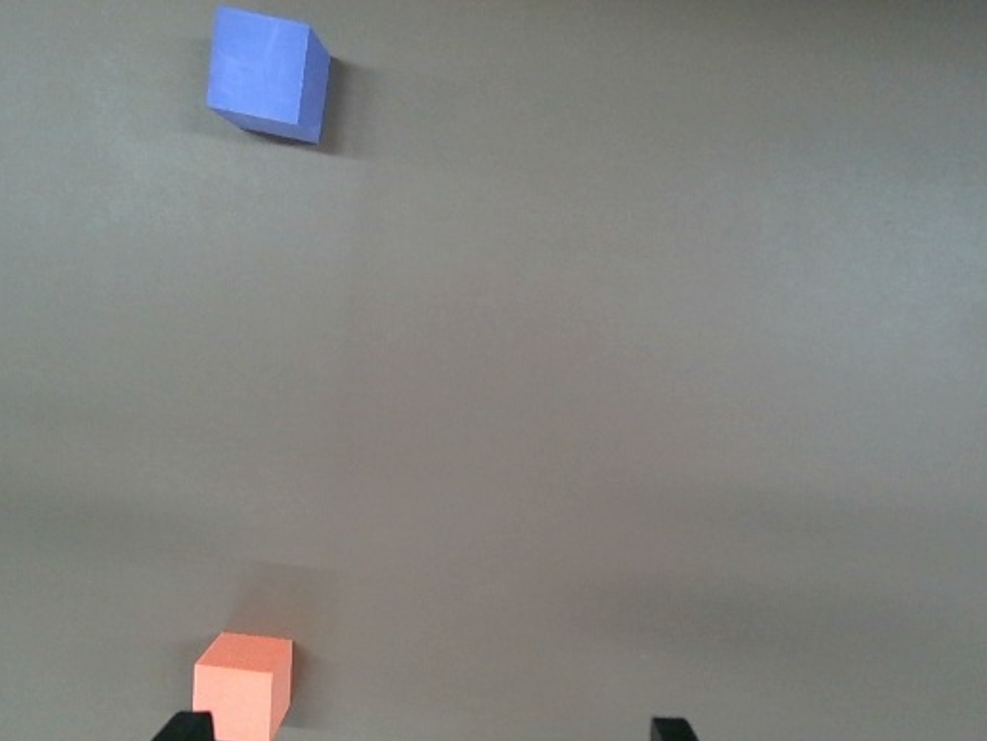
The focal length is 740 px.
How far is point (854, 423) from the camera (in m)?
0.576
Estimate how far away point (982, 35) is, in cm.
51.7
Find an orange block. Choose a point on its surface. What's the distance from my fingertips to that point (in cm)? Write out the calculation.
Where the fingertips would meet: at (439, 730), depth ≈ 16.4 cm
Orange block: at (243, 673), depth ≈ 56.1 cm
Ahead = object depth - fingertip depth = 56.1 - 16.4 = 39.7 cm
Right of the fingertips ≈ -17.5 cm
Down from the fingertips ≈ 10.2 cm
Straight-line distance = √(ahead² + right² + down²) = √(39.7² + (-17.5)² + 10.2²) = 44.6 cm
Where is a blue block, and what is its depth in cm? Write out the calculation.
Pixel: (268, 77)
Opposite edges: (210, 63), (324, 86)
Span in the image = √((324 - 210)² + (86 - 63)²) = 116 px
Real span ≈ 7.3 cm
Distance = focal length × real span / span in the image = 740 × 7.3 / 116 = 46.6 cm
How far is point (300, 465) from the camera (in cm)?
58.3
